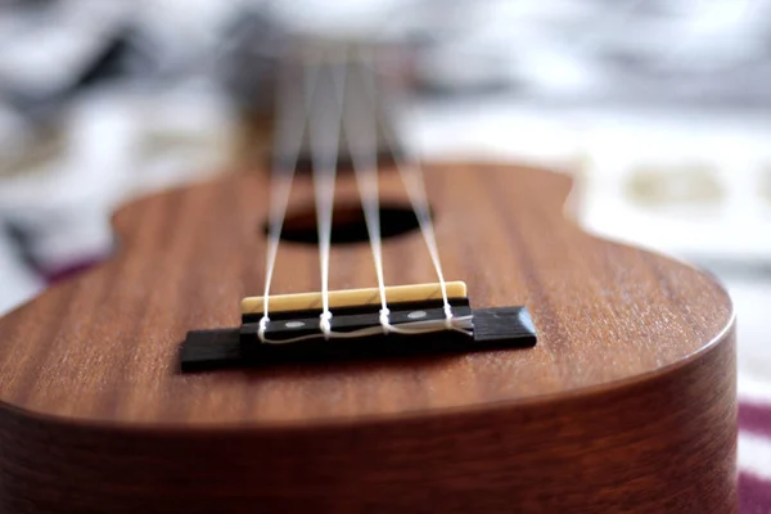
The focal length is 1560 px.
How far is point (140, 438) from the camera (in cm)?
33.1
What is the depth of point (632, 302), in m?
0.371
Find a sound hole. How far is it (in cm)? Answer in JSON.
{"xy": [347, 224], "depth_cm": 47.8}
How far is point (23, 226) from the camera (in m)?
0.581
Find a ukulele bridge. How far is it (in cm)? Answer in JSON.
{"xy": [359, 328], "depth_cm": 35.5}
